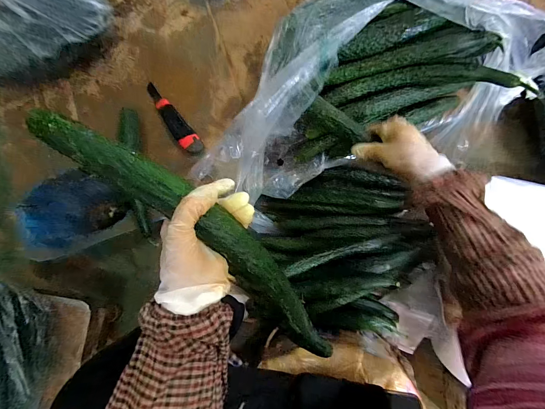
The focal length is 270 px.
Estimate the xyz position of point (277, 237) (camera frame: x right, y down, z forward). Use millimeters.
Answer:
(10, 75, 607)

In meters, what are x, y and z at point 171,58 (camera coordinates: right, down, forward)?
(-0.226, -0.329, 0.603)

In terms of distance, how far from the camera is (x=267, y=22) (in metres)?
0.586

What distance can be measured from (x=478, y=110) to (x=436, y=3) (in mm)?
219

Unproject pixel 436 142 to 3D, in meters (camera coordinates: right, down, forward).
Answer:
(0.362, -0.136, 0.593)

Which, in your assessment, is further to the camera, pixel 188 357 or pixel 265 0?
pixel 265 0

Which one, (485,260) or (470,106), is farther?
(470,106)

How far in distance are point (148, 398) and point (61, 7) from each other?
0.682 m

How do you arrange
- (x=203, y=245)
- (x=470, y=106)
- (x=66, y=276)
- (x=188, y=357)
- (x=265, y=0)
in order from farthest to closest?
(x=66, y=276), (x=265, y=0), (x=470, y=106), (x=203, y=245), (x=188, y=357)

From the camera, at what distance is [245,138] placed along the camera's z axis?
46.6cm

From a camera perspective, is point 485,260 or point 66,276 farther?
point 66,276

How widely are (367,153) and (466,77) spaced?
0.225 meters

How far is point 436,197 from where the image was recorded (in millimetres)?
338

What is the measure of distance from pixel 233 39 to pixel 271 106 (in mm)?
260

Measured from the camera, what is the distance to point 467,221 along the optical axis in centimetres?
31.7

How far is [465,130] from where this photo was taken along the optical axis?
55.7cm

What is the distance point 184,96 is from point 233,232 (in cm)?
43.3

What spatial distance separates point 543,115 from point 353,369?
69.6 cm

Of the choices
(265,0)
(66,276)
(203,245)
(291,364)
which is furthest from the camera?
(66,276)

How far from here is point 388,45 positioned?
0.456 m

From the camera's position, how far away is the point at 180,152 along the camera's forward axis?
21.71 inches

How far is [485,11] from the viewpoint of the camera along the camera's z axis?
0.415 meters

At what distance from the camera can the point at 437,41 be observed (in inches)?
17.33
